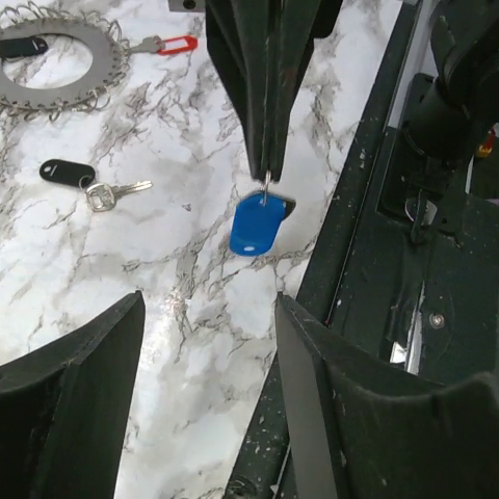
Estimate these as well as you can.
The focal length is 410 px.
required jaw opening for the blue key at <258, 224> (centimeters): 2
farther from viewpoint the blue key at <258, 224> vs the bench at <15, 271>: bench
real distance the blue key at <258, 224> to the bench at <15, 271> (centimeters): 20
